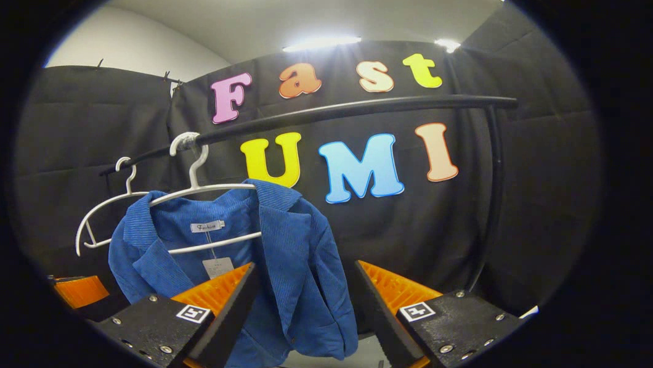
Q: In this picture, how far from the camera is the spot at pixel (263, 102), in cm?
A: 94.3 centimeters
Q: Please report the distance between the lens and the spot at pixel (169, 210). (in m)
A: 0.224 meters
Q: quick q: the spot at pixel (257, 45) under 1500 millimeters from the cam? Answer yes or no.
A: No
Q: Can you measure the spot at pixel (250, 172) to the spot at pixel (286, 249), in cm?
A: 78.1 centimeters
